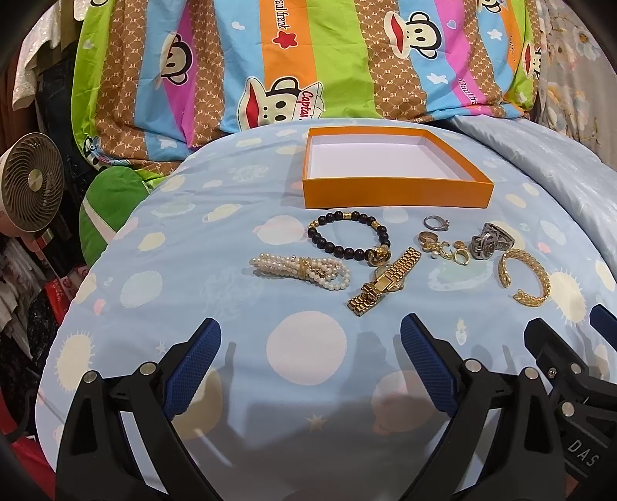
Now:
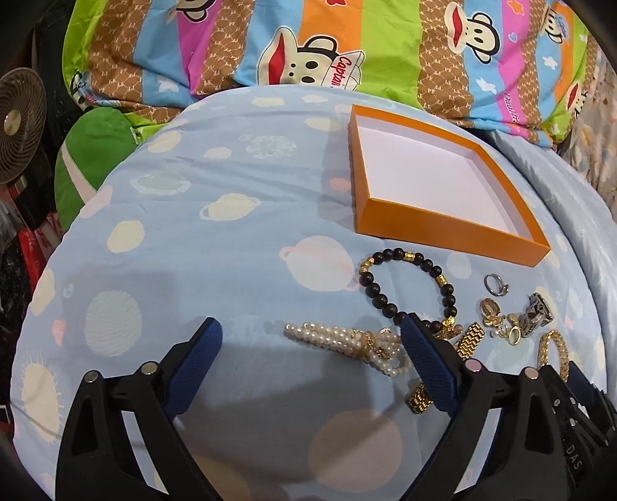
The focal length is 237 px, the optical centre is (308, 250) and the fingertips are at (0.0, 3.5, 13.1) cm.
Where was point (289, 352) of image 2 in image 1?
[255, 282]
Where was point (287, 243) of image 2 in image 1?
[258, 224]
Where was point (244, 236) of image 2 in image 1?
[230, 226]
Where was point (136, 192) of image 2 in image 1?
[156, 217]
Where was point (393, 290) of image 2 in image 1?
[334, 237]
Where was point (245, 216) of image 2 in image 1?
[232, 214]
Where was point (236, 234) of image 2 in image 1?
[226, 226]
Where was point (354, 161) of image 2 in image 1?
[304, 165]
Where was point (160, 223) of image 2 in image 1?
[175, 230]
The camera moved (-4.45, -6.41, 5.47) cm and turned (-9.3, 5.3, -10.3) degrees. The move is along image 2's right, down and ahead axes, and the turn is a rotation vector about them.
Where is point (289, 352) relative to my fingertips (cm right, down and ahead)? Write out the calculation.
Match in image 1: (255, 282)
Lens distortion: small
Without the rotation = (255, 282) rotated by (9.3, -5.3, 10.3) degrees = (230, 232)
Shift in y = 232 - 352 = -120 px
Pixels from centre = 232 - 250 = -18 px
Depth = (focal length * move down - pixels from centre * move ahead) / shift = (237 * (-6.41) - (-18) * 5.47) / (-120) = (-1519.17 - (-98.46)) / (-120) = -1420.71 / (-120) = 11.8 cm
Right of the camera ~ -1.0 cm
Down from the camera ~ 5.5 cm
From the fingertips = (right, down, depth) - fingertips = (-1.0, 5.5, 11.8) - (0.0, 3.5, 13.1) = (-1.0, 2.0, -1.3) cm
Between the fingers? maybe
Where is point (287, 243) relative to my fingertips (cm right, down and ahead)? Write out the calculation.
Match in image 1: (258, 224)
Lens distortion: small
Without the rotation = (258, 224) rotated by (9.3, -5.3, 10.3) degrees = (242, 172)
Shift in y = 172 - 243 = -71 px
Pixels from centre = 172 - 250 = -78 px
Depth = (focal length * move down - pixels from centre * move ahead) / shift = (237 * (-6.41) - (-78) * 5.47) / (-71) = (-1519.17 - (-426.66)) / (-71) = -1092.51 / (-71) = 15.4 cm
Right of the camera = (x - centre x) * depth / focal length = (287 - 308) * 15.4 / 237 = -1.4 cm
Down from the camera = (y - centre y) * depth / focal length = (243 - 250) * 15.4 / 237 = -0.5 cm
From the fingertips = (right, down, depth) - fingertips = (-1.4, -0.5, 15.4) - (0.0, 3.5, 13.1) = (-1.4, -4.0, 2.3) cm
Between the fingers? no
